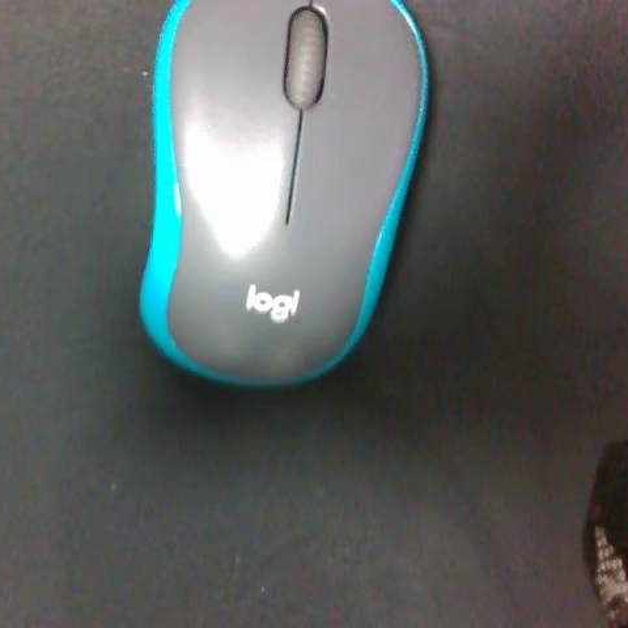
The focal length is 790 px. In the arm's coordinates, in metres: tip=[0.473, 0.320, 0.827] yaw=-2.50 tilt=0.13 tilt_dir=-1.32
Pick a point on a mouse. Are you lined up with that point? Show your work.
Mouse: pixel (289, 104)
Spot straight below the gripper: (217, 324)
Gap right in the image: about 0.013 m
Gap up in the image: about 0.060 m
Image right, in the arm's axes = (cos(yaw), sin(yaw)) = (cos(-2.50), sin(-2.50)) = (-0.801, -0.598)
Image up, in the arm's axes = (-sin(yaw), cos(yaw)) = (0.598, -0.801)
Move = gap right * image right + gap up * image up = 0.013 * (-0.801, -0.598) + 0.060 * (0.598, -0.801) = (0.025, -0.056) m
Goal = tip + move = (0.473, 0.320) + (0.025, -0.056) = (0.498, 0.264) m
Distance to move = sqrt(0.025^2 + (-0.056)^2) = 0.061 m
Lined up (within 0.02 m)? 0.061 >= 0.02, so no
